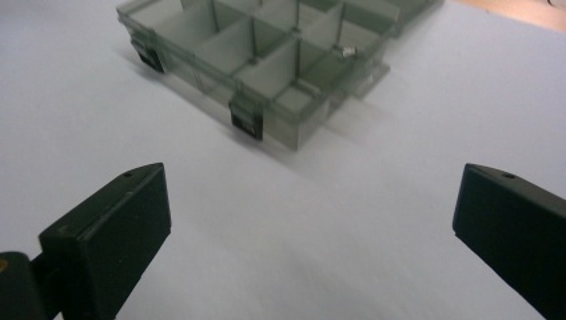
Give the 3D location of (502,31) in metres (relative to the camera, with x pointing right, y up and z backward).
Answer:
(0.219, 0.128, -0.286)

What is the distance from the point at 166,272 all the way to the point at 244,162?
0.278ft

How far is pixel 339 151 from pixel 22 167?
0.747ft

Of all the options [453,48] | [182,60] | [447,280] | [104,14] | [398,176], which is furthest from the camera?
[104,14]

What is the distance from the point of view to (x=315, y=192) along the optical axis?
19.1 cm

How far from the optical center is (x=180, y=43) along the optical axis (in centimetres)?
25.2

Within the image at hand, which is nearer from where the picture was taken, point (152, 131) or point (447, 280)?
point (447, 280)

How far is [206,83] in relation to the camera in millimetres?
222

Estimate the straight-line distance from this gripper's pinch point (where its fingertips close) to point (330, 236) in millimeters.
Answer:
77

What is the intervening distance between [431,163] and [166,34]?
22.8 cm

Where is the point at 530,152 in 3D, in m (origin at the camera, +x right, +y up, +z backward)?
(0.179, 0.005, -0.207)

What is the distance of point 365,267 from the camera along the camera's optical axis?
165 millimetres

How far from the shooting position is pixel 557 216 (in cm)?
6.2

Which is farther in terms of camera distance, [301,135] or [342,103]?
[342,103]

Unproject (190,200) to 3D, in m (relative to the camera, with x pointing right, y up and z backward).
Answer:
(-0.060, -0.027, -0.189)

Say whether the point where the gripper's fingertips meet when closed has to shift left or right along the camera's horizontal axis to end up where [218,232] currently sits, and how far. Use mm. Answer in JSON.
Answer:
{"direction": "left", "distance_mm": 48}

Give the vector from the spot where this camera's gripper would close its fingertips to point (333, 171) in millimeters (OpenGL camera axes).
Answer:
(26, -1, -88)

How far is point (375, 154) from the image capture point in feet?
0.682

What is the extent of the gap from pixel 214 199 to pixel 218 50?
11.7 cm

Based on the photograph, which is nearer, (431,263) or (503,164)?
(431,263)

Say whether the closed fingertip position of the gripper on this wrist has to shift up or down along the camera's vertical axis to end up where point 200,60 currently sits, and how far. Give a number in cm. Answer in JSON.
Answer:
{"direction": "up", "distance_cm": 7.6}

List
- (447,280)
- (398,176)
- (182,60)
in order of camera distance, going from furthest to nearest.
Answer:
(182,60)
(398,176)
(447,280)

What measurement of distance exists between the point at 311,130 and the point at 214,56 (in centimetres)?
9.7

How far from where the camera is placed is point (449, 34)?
0.284 meters

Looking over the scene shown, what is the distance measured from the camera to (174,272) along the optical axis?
0.540ft

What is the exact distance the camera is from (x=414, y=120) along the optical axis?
225 mm

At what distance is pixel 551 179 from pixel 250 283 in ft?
0.692
